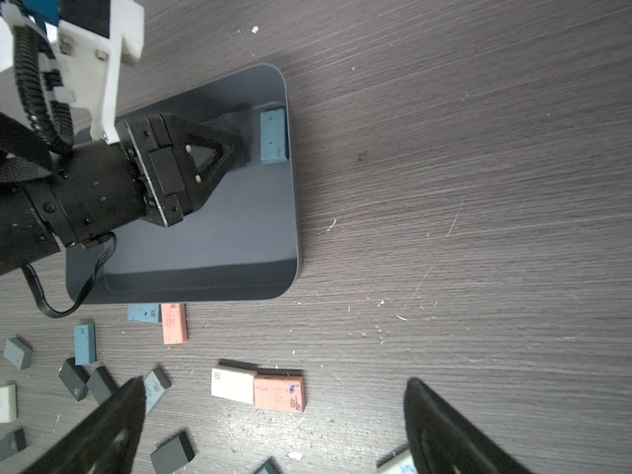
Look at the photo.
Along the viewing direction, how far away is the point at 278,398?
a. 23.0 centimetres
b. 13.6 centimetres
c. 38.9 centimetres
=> a.
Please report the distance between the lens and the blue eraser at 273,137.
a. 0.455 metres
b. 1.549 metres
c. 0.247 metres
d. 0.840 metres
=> c.
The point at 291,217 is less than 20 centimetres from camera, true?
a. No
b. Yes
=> a.
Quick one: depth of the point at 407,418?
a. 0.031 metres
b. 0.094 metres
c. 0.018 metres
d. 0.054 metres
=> b.
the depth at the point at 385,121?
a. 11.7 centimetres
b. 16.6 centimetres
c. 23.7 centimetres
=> c.
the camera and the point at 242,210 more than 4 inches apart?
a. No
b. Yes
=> b.
